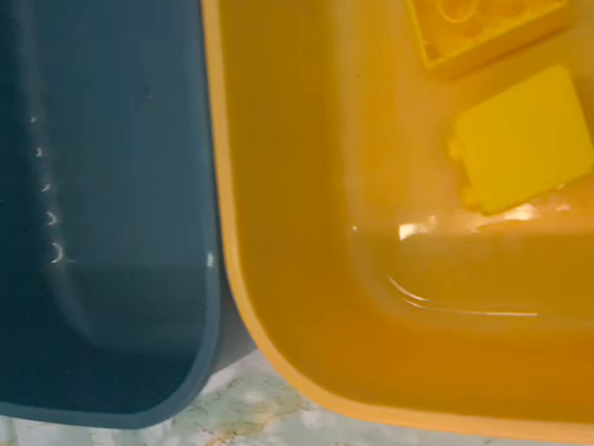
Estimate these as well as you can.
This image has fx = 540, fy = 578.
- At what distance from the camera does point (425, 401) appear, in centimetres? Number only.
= 15.8
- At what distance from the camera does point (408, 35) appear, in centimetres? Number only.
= 21.6
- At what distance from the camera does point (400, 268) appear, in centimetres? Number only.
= 22.0
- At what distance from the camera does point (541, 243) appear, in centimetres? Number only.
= 19.1
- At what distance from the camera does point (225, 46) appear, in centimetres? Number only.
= 18.0
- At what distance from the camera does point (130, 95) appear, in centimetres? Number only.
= 28.5
